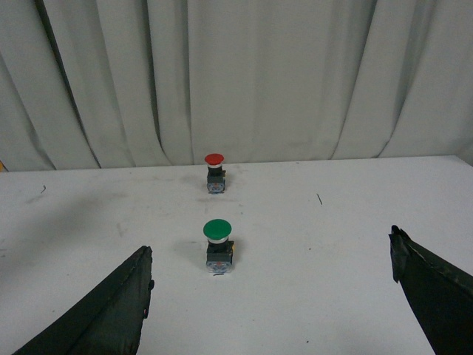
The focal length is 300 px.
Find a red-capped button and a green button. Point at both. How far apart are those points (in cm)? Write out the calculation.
Red-capped button: pixel (212, 159), depth ≈ 57.8 cm
Green button: pixel (217, 229), depth ≈ 39.2 cm
Difference across the image ≈ 10.9 cm
Depth difference = 57.8 - 39.2 = 18.6 cm
Straight-line distance = sqrt(difference across the image^2 + depth difference^2) = sqrt(10.9^2 + 18.6^2) = 21.6 cm
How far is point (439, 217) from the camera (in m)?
0.525
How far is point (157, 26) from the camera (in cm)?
52.0
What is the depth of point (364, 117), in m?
0.640
